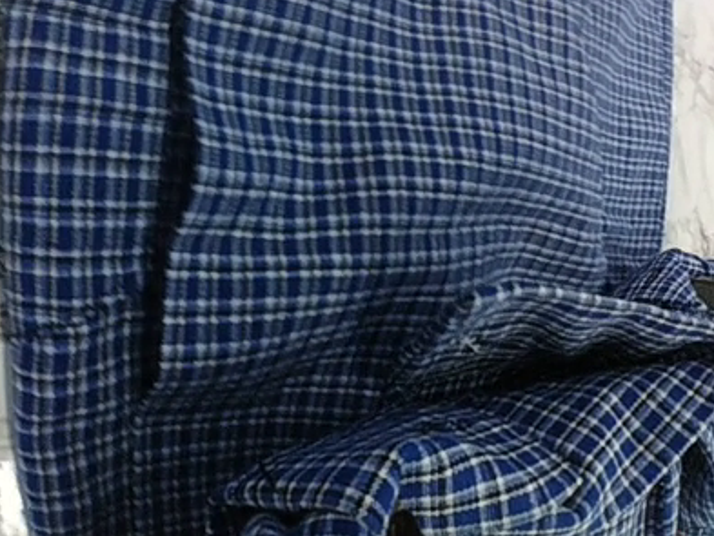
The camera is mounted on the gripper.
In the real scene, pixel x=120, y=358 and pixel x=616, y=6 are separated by 8.8 inches, point to point.
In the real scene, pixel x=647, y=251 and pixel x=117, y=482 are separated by 10.0 inches, point to point.
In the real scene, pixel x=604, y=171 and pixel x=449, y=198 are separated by 4.4 inches, point to point.
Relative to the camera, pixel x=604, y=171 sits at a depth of 9.3 inches.
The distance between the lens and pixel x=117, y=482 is 4.9 inches.
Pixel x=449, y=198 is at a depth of 6.2 inches.
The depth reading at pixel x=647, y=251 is 10.9 inches.
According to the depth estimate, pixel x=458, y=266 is 6.7 inches from the camera.
